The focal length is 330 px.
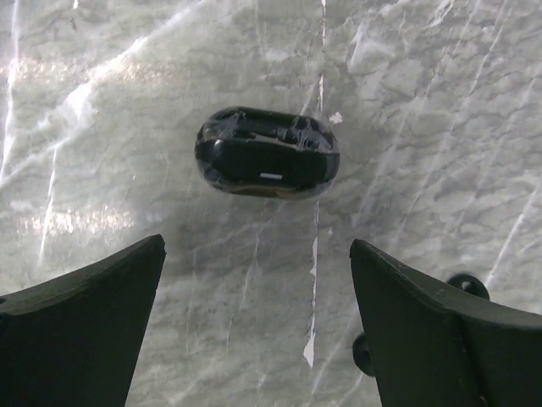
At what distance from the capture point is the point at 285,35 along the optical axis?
155 millimetres

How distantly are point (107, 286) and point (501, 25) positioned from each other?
0.724ft

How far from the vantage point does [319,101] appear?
6.53 inches

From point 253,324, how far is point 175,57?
147 millimetres

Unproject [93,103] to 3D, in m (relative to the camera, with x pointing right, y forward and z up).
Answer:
(-0.079, 0.148, 0.046)

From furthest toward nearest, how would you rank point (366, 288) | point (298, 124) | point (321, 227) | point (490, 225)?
1. point (490, 225)
2. point (321, 227)
3. point (298, 124)
4. point (366, 288)

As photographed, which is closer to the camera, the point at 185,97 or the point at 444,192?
the point at 185,97

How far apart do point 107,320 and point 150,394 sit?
0.404ft

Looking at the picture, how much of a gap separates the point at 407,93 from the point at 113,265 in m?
0.160

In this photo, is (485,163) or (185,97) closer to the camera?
(185,97)

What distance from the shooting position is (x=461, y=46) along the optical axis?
0.172 m

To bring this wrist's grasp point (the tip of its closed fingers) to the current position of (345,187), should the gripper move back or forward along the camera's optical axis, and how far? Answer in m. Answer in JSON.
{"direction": "forward", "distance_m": 0.031}

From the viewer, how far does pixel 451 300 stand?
0.266ft

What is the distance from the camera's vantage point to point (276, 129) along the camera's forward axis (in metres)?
0.143

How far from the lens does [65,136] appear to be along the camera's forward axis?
0.150 m

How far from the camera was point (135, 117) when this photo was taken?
0.501 feet

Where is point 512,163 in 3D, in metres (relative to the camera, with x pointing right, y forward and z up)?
(0.145, 0.196, 0.025)

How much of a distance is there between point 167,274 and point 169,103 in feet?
0.285

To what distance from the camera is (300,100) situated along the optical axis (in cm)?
16.4

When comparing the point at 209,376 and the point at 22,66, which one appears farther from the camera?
the point at 209,376

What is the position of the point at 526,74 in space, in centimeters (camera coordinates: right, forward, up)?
(14.2, 18.2, 7.3)

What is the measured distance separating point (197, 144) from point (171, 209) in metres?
0.040

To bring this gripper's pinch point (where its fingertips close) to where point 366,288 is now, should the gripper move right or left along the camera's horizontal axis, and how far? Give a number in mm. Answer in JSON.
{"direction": "right", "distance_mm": 42}

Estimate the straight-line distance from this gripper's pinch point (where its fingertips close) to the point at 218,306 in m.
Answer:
0.058

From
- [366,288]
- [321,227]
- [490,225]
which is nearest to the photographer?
[366,288]

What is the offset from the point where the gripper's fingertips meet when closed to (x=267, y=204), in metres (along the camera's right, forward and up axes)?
(0.004, 0.026, 0.018)

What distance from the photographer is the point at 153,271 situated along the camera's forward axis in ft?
0.458
